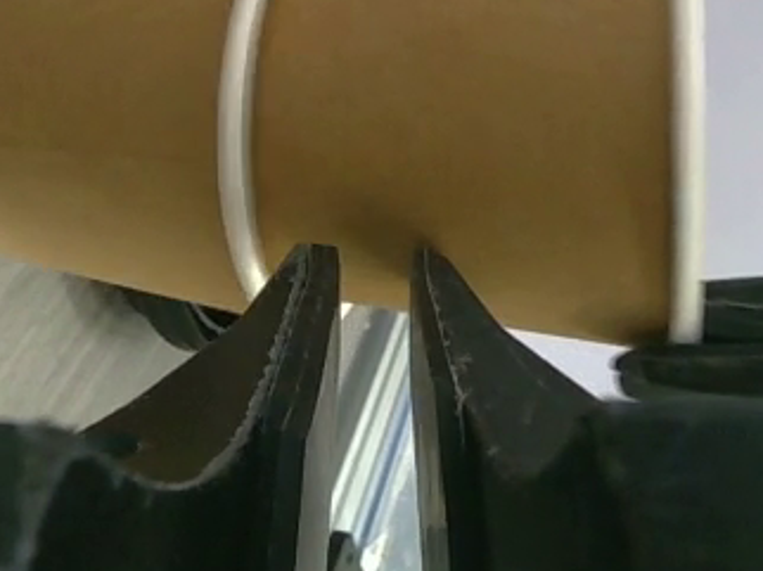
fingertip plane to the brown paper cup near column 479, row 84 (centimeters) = 0.9
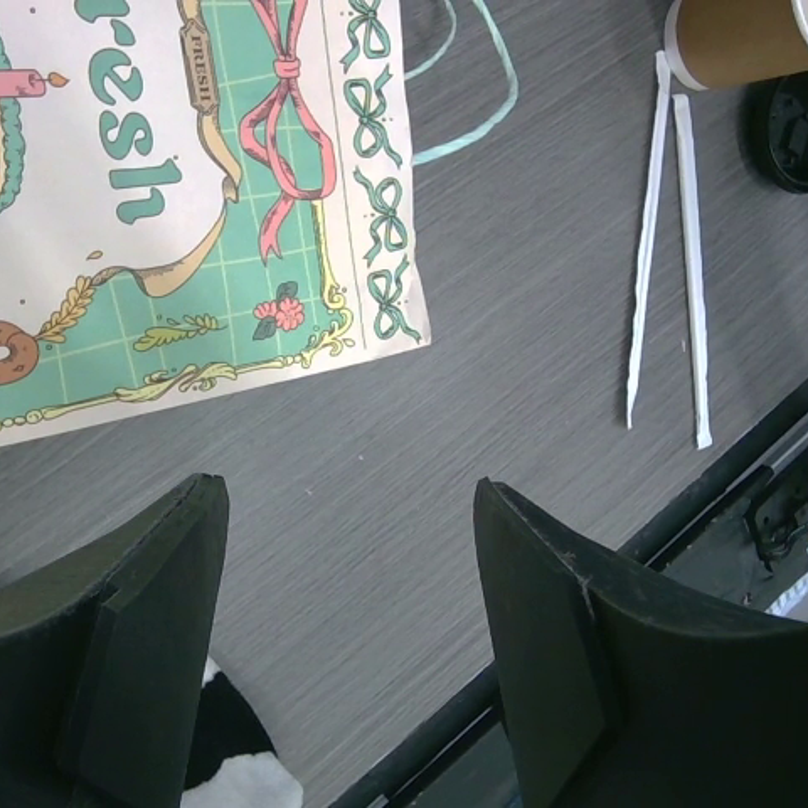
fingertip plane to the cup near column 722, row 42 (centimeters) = 32.2
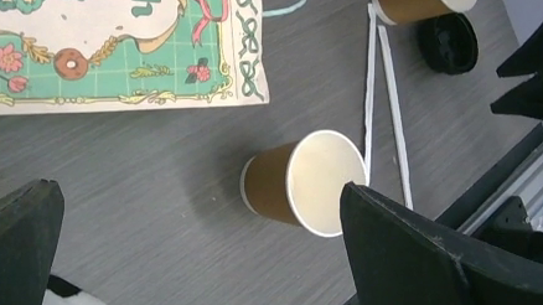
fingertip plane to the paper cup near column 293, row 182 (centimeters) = 13.4
